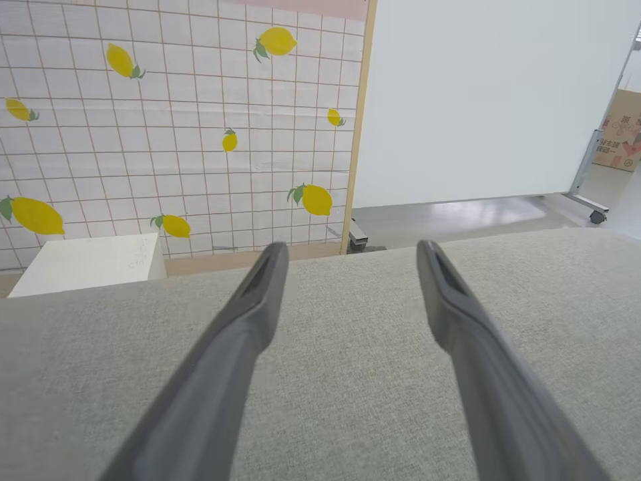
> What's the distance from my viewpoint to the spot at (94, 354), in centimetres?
Around 22.1 centimetres.
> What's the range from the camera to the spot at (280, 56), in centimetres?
Approximately 65.1 centimetres.
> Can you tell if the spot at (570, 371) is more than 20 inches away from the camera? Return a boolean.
false
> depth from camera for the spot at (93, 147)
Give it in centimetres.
It's 64.0 centimetres away.
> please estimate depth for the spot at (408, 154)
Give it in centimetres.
That's 105.4 centimetres.
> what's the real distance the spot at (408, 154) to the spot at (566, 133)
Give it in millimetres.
Around 737 millimetres.
